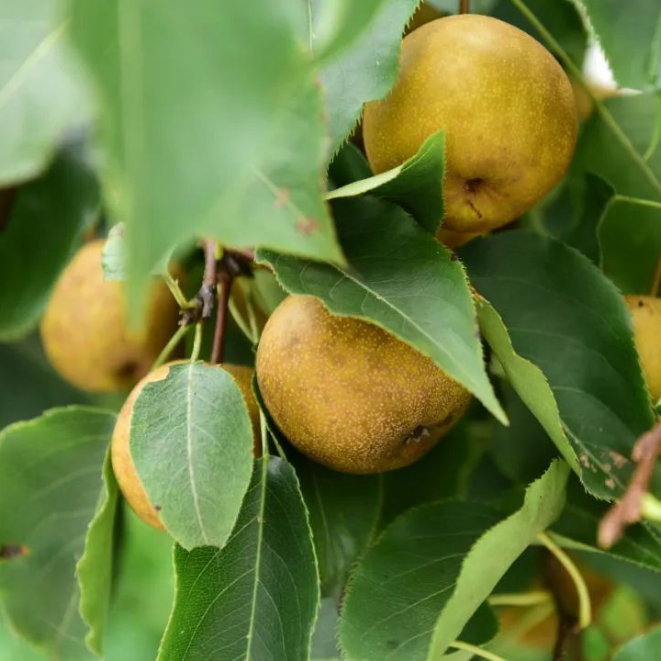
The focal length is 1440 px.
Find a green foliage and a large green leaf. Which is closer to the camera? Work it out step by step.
Green foliage: pixel (193, 451), depth ~ 39.6 cm
Large green leaf: pixel (569, 346), depth ~ 43.9 cm
Comparison: 39.6 < 43.9
Answer: green foliage
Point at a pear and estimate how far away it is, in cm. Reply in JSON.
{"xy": [478, 117], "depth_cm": 40.8}
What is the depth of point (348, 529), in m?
0.45
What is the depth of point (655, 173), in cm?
51.8
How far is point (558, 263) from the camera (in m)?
0.45
